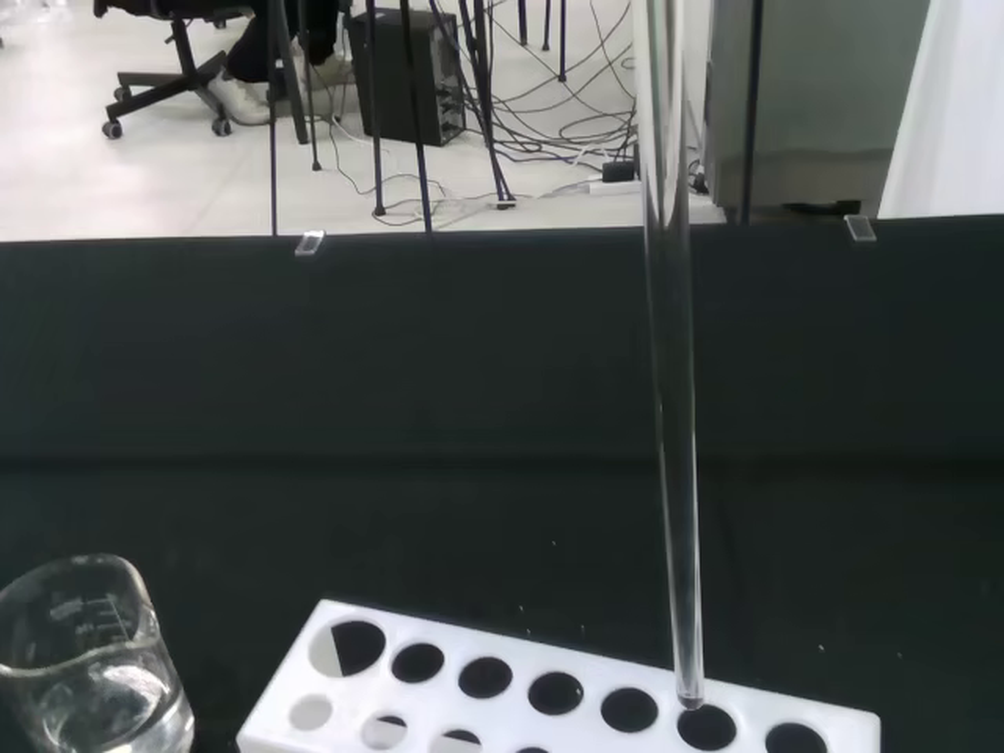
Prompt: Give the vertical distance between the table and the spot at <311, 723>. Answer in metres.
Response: Roughly 0.083 m

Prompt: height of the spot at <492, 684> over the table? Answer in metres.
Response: Roughly 0.077 m

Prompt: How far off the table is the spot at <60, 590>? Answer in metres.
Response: Roughly 0.081 m

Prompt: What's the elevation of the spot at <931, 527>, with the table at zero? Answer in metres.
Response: Roughly 0.000 m

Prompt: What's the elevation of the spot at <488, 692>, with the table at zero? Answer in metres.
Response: Roughly 0.077 m

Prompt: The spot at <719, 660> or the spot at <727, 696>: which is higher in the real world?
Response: The spot at <727, 696>

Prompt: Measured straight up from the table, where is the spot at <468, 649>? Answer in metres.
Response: Roughly 0.089 m

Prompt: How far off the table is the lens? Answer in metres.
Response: Roughly 0.402 m

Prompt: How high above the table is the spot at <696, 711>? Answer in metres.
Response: Roughly 0.088 m

